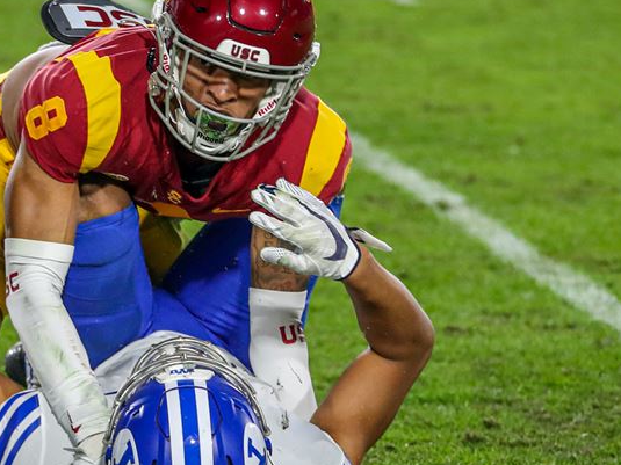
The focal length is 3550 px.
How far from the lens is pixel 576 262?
534 inches

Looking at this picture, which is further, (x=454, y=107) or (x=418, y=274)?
(x=454, y=107)

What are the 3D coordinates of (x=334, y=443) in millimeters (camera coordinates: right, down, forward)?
(58, 503, 8456)

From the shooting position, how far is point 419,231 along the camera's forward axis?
566 inches

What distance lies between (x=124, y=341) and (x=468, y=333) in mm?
3125

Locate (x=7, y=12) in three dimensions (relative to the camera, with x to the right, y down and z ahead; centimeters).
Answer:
(-187, -136, 2188)

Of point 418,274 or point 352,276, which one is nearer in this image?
point 352,276

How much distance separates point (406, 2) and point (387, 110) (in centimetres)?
506

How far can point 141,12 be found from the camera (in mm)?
21395

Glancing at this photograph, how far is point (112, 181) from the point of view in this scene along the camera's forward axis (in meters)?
8.96

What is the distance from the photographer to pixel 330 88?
61.7 ft

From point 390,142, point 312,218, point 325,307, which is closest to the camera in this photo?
point 312,218

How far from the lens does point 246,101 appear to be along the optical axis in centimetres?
856

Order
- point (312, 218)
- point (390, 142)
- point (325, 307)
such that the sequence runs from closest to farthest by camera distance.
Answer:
point (312, 218)
point (325, 307)
point (390, 142)

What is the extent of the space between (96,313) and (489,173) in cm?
726

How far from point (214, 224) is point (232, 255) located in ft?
0.58

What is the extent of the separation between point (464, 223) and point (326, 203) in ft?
19.1

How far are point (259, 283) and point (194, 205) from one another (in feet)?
0.96

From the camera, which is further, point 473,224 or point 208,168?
point 473,224

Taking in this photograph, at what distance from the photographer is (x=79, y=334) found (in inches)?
352

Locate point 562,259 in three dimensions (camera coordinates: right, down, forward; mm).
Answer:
(964, 102, 13646)

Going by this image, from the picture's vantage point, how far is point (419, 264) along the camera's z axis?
44.2 feet

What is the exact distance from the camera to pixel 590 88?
1908 centimetres
